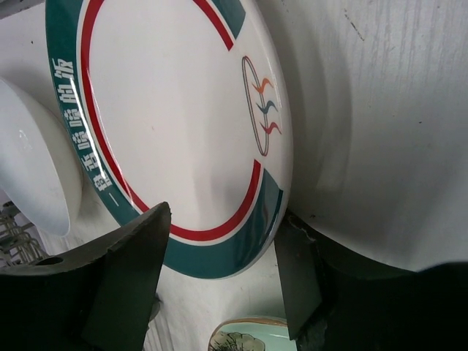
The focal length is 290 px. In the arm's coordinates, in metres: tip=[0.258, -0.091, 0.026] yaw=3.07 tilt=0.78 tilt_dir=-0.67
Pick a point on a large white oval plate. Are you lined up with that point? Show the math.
Large white oval plate: at (170, 85)
Spot straight below the gripper: (232, 205)
Gap right in the image ~ -0.049 m
Gap up in the image ~ 0.057 m
Image right, in the arm's axes = (cos(yaw), sin(yaw)) = (cos(3.07), sin(3.07)) = (-0.997, 0.072)
Image up, in the arm's axes = (-sin(yaw), cos(yaw)) = (-0.072, -0.997)
Move = gap right * image right + gap up * image up = -0.049 * (-0.997, 0.072) + 0.057 * (-0.072, -0.997) = (0.045, -0.060) m
Target = tip + move = (0.258, -0.091) + (0.045, -0.060) = (0.303, -0.151) m
Distance to move = sqrt(0.045**2 + (-0.060)**2) = 0.075 m
Lined up (within 0.02 m)? 0.075 >= 0.02, so no
